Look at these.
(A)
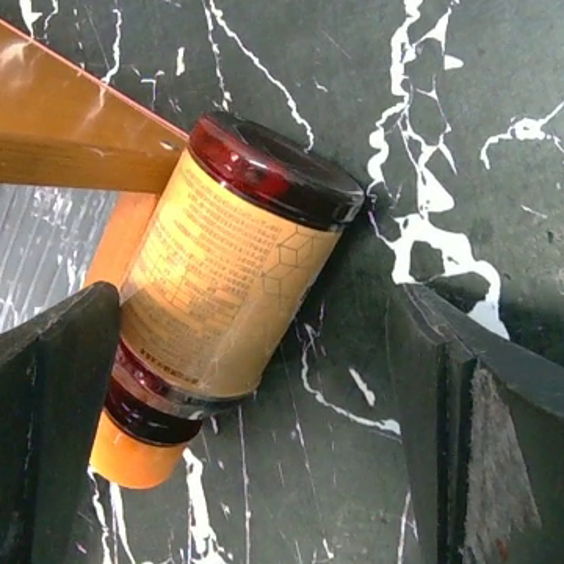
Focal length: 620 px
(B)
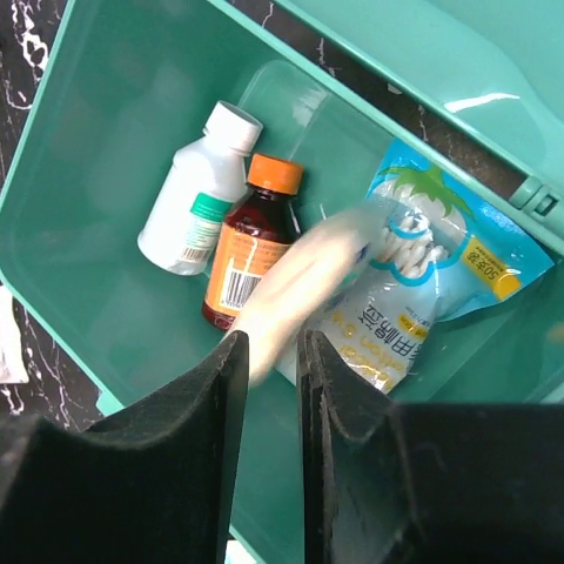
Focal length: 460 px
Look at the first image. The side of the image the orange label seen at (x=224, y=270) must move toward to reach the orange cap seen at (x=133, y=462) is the left.
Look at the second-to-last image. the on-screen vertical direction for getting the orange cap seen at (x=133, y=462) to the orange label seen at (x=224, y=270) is up
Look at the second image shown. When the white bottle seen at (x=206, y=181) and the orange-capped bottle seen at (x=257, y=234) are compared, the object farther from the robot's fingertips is the white bottle.
